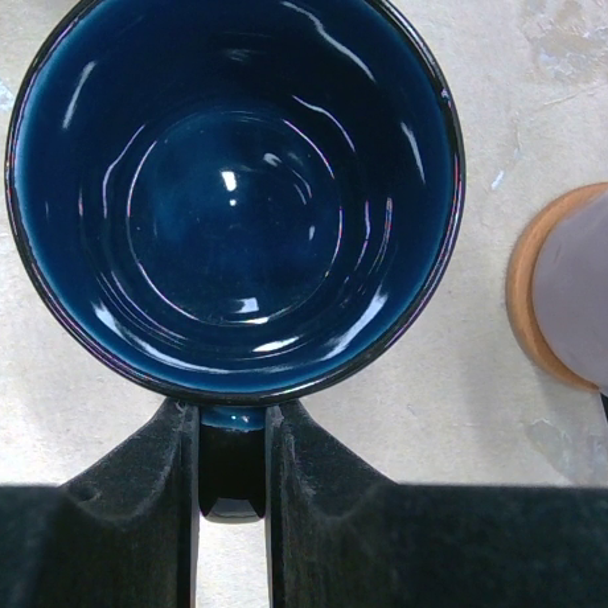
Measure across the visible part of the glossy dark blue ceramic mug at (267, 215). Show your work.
True size ~ 8.9 cm
Edges: (11, 215), (460, 215)
Size in the image = 460 - 11 = 449 px
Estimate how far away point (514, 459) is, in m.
0.246
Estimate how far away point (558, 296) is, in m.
0.217
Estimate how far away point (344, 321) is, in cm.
13.1
